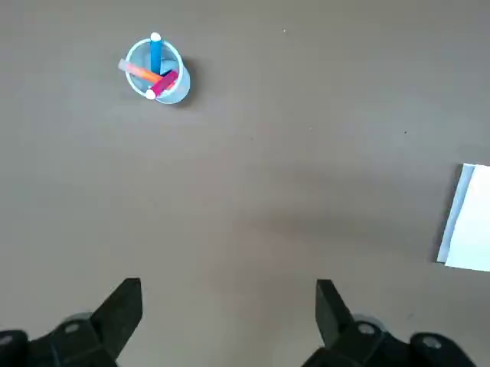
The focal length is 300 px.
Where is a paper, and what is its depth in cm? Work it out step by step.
Pixel: (467, 218)
Endpoints: (463, 164), (463, 267)
Size in pixels = 267 - 164 = 103 px
True size ~ 22.1 cm
Distance = focal length * true size / size in pixels = 300 * 22.1 / 103 = 64.4 cm
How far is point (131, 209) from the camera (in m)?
0.603
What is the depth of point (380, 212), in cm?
60.7
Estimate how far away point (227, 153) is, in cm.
58.5
